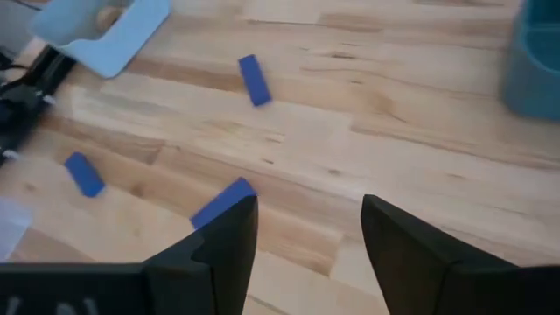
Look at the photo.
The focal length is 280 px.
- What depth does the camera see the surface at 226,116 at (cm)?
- 38.0 centimetres
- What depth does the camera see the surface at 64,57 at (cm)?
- 51.5 centimetres
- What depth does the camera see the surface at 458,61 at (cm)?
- 32.4 centimetres
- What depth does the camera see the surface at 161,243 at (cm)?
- 32.8 centimetres
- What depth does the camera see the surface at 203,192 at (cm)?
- 34.1 centimetres
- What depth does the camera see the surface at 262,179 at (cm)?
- 32.8 centimetres
